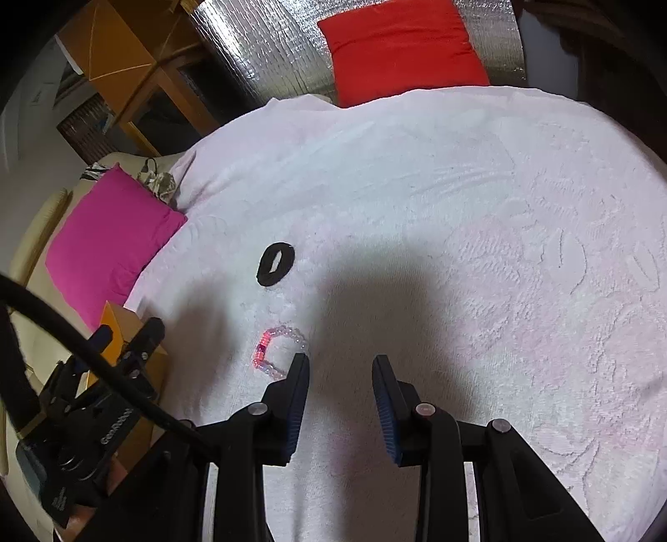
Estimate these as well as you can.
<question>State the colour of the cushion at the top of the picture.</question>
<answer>The cushion at the top is red.</answer>
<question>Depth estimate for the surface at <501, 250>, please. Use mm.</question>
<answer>160 mm</answer>
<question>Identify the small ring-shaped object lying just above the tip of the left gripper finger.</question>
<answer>It is a beaded bracelet.</answer>
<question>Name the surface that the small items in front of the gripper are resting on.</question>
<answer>A white patterned cloth</answer>
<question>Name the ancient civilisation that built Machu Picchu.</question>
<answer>The Inca</answer>
